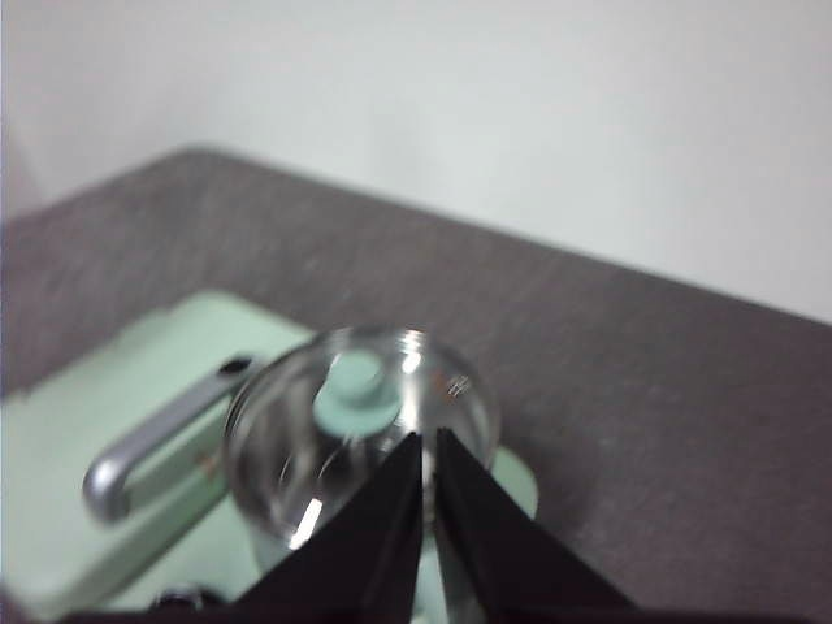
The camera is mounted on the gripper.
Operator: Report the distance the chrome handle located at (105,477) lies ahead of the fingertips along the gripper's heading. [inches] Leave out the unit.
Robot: 7.0
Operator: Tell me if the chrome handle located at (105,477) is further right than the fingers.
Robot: no
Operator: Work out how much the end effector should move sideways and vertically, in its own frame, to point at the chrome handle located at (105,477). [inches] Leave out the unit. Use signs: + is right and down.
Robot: -7.3, 5.5
